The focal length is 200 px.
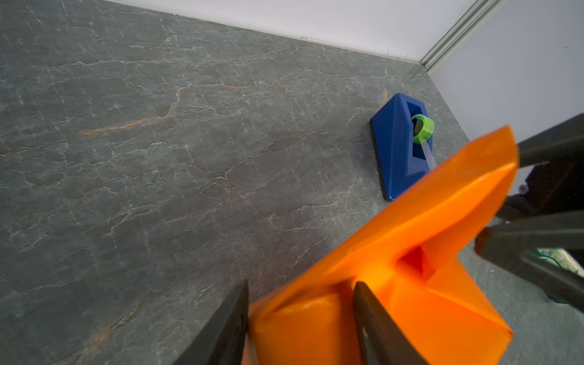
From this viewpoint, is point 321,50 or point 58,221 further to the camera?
point 321,50

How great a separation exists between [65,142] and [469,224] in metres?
0.306

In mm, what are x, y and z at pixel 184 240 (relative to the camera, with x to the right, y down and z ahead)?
(-105, 53, 194)

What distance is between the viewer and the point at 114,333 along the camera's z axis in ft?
0.504

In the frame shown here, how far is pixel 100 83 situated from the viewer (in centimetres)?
22.3

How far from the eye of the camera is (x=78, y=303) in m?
0.153

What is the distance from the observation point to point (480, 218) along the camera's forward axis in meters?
0.083

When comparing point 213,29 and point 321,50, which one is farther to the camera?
point 321,50

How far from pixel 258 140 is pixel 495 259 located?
0.239 metres

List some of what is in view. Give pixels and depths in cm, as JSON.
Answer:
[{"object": "green roll", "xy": [423, 126], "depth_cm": 29.7}]

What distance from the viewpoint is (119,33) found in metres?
0.255

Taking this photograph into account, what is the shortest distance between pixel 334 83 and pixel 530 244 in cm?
35.7

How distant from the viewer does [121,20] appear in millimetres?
263

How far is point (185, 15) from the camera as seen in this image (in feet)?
1.023

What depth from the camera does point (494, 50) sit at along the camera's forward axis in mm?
495

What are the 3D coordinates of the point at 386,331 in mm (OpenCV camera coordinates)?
(30, 47, 69)

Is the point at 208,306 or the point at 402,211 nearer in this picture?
the point at 402,211

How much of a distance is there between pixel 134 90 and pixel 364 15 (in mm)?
447
